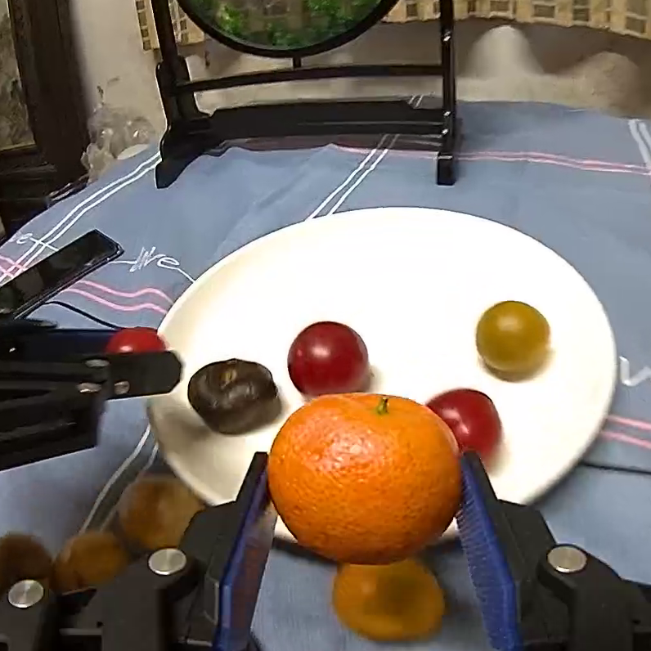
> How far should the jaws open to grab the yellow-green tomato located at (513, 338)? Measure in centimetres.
4.0 centimetres
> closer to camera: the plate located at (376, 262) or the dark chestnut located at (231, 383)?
the dark chestnut
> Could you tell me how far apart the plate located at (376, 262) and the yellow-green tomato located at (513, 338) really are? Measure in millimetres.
135 millimetres
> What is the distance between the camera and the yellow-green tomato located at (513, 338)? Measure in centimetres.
24.9 centimetres
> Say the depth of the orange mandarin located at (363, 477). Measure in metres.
0.094 metres
